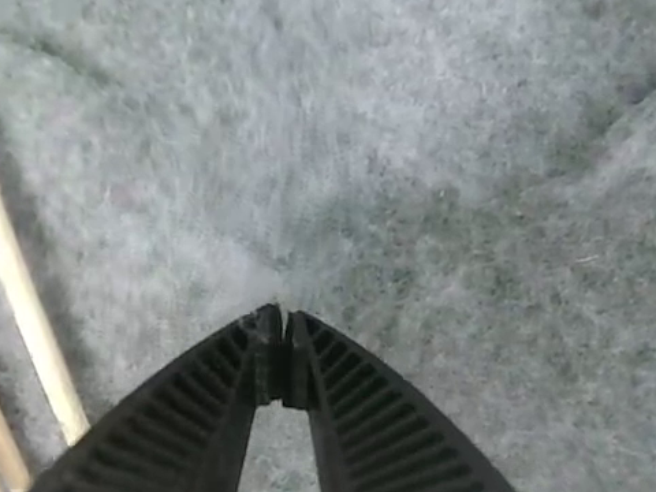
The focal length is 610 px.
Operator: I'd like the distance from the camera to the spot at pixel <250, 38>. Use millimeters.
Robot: ~132 mm
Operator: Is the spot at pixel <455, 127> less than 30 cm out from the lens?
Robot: Yes
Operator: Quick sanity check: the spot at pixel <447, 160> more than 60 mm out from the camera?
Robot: Yes
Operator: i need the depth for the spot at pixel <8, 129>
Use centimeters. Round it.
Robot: ~13 cm
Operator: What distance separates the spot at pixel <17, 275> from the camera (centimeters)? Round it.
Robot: ~13 cm
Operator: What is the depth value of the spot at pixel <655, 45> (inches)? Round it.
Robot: ~5 in
